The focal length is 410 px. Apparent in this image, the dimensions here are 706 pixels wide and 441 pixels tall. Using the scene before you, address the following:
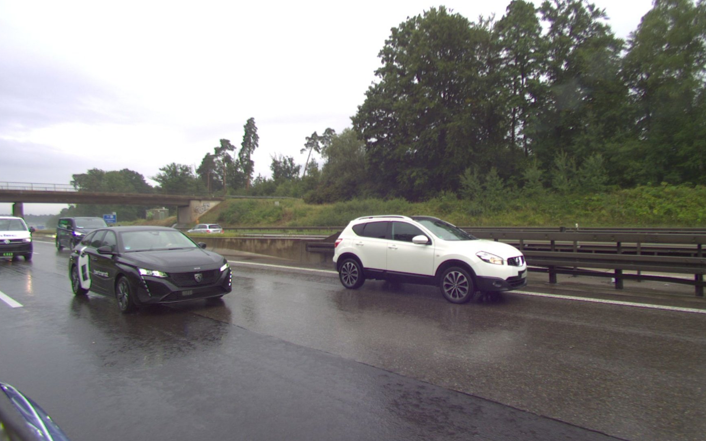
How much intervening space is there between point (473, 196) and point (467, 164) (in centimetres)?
1063

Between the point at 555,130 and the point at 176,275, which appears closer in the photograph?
the point at 176,275

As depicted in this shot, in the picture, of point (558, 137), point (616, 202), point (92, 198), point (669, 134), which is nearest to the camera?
point (616, 202)

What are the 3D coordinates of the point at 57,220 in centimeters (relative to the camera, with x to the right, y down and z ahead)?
(-1815, -2, 2512)

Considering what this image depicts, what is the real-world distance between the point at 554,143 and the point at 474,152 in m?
8.85

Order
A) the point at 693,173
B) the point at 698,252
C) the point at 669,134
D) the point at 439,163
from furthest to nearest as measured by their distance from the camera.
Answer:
the point at 439,163 → the point at 669,134 → the point at 693,173 → the point at 698,252

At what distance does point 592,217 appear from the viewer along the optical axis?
31.6 metres

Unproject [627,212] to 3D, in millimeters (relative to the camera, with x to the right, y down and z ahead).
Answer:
(20669, -567, 30227)

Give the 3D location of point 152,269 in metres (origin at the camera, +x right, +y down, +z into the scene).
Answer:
(-3.36, 0.81, 6.85)

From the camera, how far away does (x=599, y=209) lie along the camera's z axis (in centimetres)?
3184

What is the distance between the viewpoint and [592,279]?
9.77 metres

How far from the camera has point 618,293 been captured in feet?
26.9

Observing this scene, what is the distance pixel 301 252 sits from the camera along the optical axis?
48.8 ft

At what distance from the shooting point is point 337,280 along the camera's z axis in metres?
9.32

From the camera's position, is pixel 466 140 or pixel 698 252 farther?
pixel 466 140

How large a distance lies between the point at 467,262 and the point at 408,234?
1.26 meters

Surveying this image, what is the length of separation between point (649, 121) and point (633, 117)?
438 centimetres

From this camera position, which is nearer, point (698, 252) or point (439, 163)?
point (698, 252)

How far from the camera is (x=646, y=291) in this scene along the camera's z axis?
26.9 feet

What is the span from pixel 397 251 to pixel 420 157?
139ft

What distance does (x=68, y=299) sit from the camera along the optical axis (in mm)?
8361

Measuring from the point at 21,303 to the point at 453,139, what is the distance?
46.2 m

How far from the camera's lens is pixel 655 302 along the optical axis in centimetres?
780
